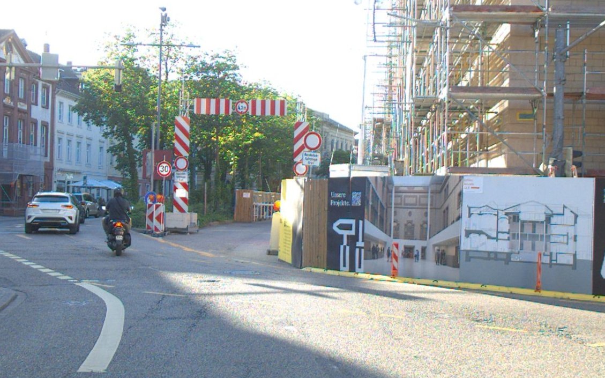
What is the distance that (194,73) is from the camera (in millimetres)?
52572

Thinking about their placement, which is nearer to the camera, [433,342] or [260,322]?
[433,342]

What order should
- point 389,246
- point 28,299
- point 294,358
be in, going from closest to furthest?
point 294,358 → point 28,299 → point 389,246

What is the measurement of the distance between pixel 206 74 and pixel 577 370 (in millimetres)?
46102

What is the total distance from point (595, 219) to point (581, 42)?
10.4m

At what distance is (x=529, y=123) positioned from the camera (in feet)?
79.9

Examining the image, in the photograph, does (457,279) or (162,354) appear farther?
(457,279)

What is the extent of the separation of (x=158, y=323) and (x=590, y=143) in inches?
665

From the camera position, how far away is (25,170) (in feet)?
206

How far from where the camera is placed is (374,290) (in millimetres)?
14727

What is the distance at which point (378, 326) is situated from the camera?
10.8 m

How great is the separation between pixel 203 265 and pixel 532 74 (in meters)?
11.1

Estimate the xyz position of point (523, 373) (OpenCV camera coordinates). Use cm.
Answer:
(206, 164, 812)

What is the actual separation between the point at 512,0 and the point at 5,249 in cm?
1541

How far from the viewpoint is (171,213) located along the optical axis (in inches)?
1397

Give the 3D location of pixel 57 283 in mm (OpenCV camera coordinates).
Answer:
(-4524, 1672, 15850)

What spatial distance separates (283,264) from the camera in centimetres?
2009

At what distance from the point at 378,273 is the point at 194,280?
388 centimetres

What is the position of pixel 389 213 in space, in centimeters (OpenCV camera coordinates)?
(180, 49, 1796)

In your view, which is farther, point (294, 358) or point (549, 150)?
point (549, 150)

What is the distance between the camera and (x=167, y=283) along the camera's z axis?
15656 millimetres

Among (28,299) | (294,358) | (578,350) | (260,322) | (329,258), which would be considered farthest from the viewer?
(329,258)

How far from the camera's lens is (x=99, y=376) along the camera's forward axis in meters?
7.49
